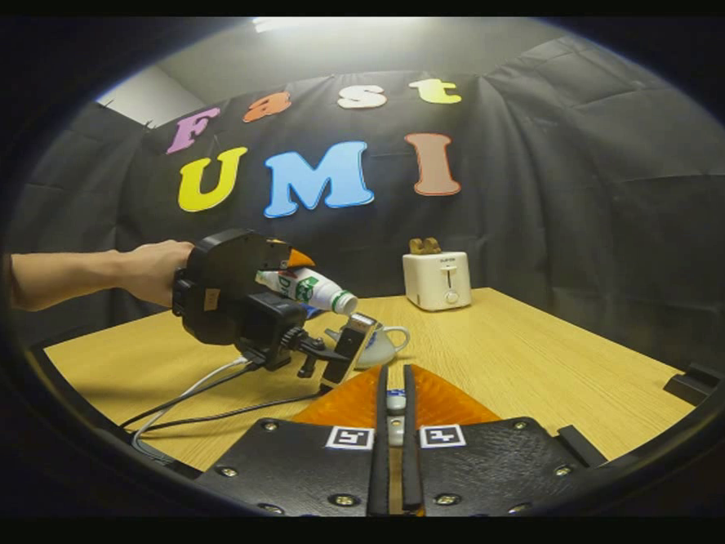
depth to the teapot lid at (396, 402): 0.097m
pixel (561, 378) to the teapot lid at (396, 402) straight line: 0.237m
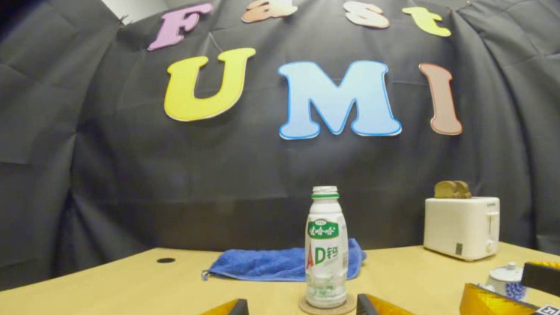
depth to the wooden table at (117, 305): 0.264m
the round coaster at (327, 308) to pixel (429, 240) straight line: 0.451m
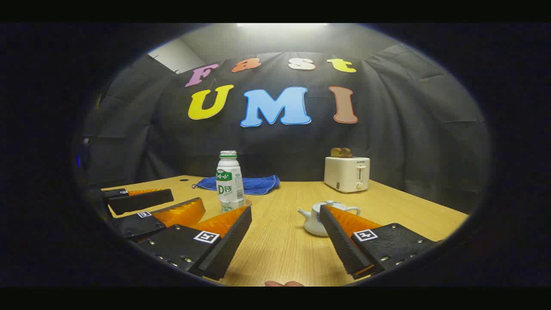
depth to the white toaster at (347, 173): 0.428m
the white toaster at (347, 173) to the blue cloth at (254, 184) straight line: 0.365m
